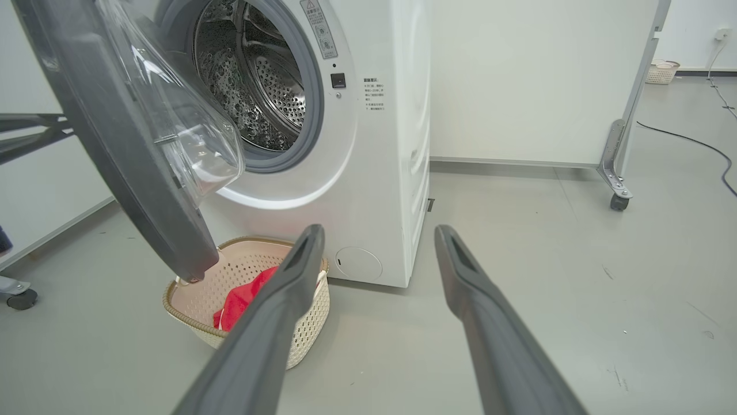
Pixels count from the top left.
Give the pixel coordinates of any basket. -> (239, 267)
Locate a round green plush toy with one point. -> not in the image
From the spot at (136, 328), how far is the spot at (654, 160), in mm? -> 1547
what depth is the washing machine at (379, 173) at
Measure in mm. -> 421
